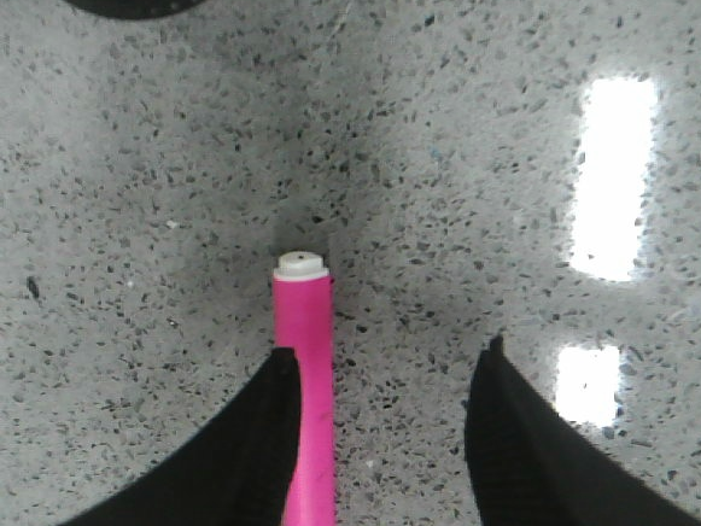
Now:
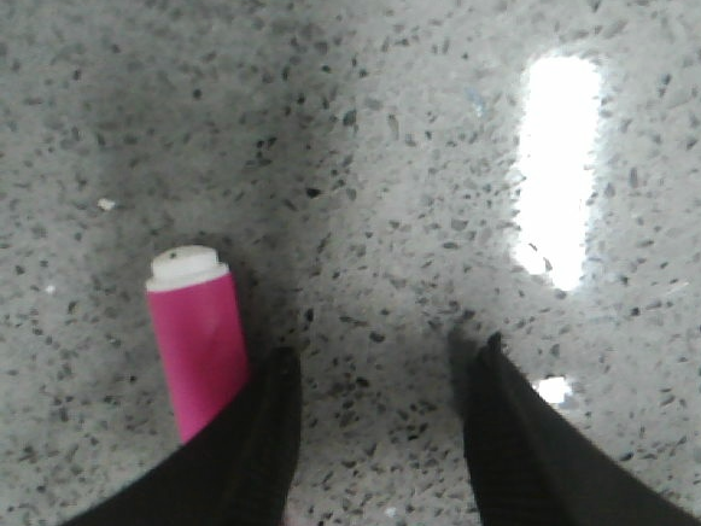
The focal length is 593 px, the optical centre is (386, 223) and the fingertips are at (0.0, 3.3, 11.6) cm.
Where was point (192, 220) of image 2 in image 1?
[231, 237]
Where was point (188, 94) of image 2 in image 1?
[232, 148]
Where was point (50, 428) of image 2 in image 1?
[125, 386]
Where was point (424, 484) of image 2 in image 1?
[394, 443]
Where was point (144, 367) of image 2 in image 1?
[193, 343]
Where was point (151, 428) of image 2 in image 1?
[196, 389]
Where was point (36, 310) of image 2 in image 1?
[120, 299]
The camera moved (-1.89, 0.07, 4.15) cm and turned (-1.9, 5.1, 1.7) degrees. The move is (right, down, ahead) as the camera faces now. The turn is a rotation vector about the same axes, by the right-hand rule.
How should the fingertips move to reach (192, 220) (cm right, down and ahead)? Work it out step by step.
Same point in image 1: (231, 237)
Lens distortion: small
With the camera's turn undone = (231, 237) rotated by (1.9, -5.1, -1.7) degrees = (173, 223)
Shift in x = 173 − 192 = -19 px
Pixels from centre = 173 − 386 = -213 px
Depth = (focal length × move right − pixels from centre × move ahead) ÷ shift = (593 × (-1.89) − (-213) × 4.15) ÷ (-19) = (-1120.77 − (-883.95)) ÷ (-19) = -236.82 ÷ (-19) = 12.5 cm
Right of the camera = (x − centre x) × depth ÷ focal length = (192 − 386) × 12.5 ÷ 593 = -4.1 cm
Down from the camera = (y − centre y) × depth ÷ focal length = (220 − 223) × 12.5 ÷ 593 = -0.1 cm
From the fingertips = (right, down, depth) − fingertips = (-4.1, -0.1, 12.5) − (0.0, 3.3, 11.6) = (-4.1, -3.4, 0.9) cm
Between the fingers? no
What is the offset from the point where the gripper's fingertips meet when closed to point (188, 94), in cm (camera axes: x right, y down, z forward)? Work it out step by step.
Same point in image 1: (232, 148)
Lens distortion: small
With the camera's turn undone = (232, 148) rotated by (1.9, -5.1, -1.7) degrees = (171, 131)
Shift in y = 131 − 94 = 37 px
Pixels from centre = 131 − 223 = -92 px
Depth = (focal length × move down − pixels from centre × move ahead) ÷ shift = (593 × 0.07 − (-92) × 4.15) ÷ 37 = (41.51 − (-381.8)) ÷ 37 = 423.31 ÷ 37 = 11.4 cm
Right of the camera = (x − centre x) × depth ÷ focal length = (188 − 386) × 11.4 ÷ 593 = -3.8 cm
Down from the camera = (y − centre y) × depth ÷ focal length = (94 − 223) × 11.4 ÷ 593 = -2.5 cm
From the fingertips = (right, down, depth) − fingertips = (-3.8, -2.5, 11.4) − (0.0, 3.3, 11.6) = (-3.8, -5.8, -0.2) cm
Between the fingers? no
